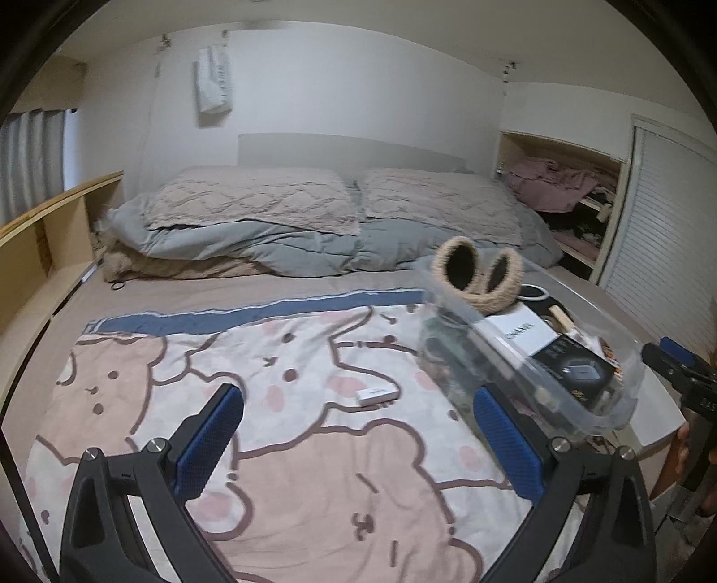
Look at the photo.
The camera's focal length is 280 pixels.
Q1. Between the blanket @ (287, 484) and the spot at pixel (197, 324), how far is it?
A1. about 38.6 centimeters

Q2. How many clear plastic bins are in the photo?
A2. There is one clear plastic bin.

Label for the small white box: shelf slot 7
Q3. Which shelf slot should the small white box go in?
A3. It should go in shelf slot 7.

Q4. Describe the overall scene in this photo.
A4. This is a bedroom with white walls, a bed area with pillows and bedding at the back, and a cartoon-patterned blanket spread out in front. A clear plastic bin full of assorted items sits on the right, and there are wooden shelves on both sides of the room.

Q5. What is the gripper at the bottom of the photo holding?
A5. The gripper is open and isn't holding anything.

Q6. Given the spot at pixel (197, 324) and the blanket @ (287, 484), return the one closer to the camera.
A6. the blanket @ (287, 484)

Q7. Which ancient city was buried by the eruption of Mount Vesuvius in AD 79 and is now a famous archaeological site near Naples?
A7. Pompeii was buried by that eruption.

